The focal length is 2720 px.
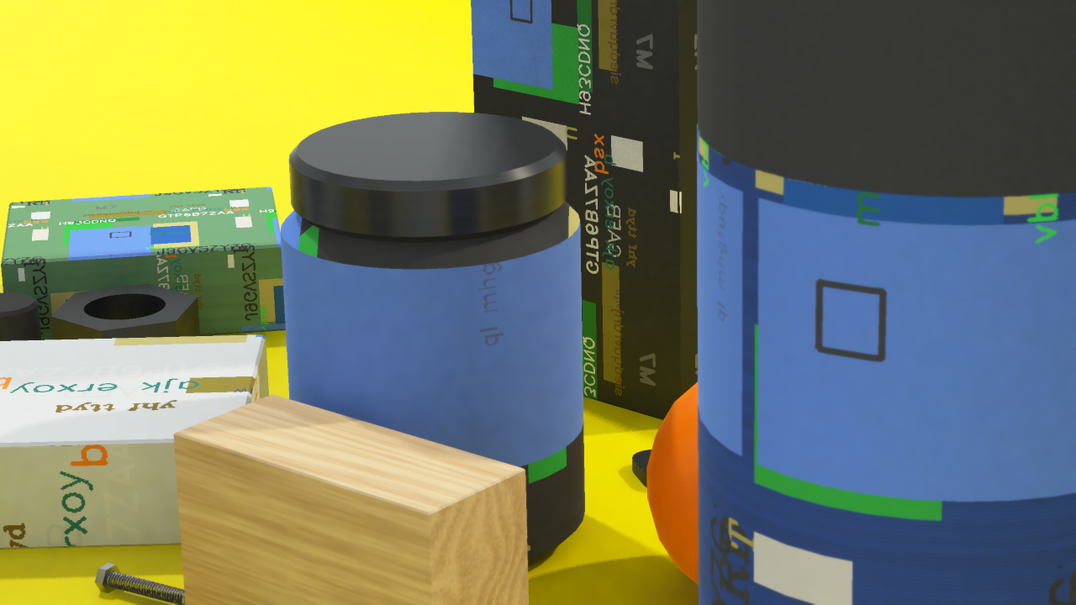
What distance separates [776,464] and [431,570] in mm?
151

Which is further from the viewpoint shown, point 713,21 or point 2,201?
point 2,201

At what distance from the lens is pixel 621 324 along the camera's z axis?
768 millimetres

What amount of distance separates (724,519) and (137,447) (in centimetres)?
24.7

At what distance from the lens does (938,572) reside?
44.8 cm

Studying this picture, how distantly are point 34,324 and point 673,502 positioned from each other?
26.3 cm

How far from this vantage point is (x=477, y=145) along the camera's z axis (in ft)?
2.165

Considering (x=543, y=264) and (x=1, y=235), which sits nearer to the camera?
(x=543, y=264)

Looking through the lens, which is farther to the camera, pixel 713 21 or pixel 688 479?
pixel 688 479

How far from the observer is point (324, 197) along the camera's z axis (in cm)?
64.1

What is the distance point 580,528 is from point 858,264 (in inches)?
10.67

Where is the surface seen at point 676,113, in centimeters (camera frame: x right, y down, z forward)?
(3.7, -5.1, 73.4)

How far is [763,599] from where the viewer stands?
467 mm

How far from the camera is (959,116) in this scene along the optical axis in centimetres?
42.3

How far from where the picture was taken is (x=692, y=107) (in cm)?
73.7

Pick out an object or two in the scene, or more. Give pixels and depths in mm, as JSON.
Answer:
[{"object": "bolt", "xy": [136, 586], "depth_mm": 659}, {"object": "jar", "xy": [444, 293], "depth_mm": 635}]

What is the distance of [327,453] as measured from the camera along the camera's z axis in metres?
0.620

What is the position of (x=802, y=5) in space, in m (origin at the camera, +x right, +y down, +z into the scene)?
(0.042, -0.047, 0.428)
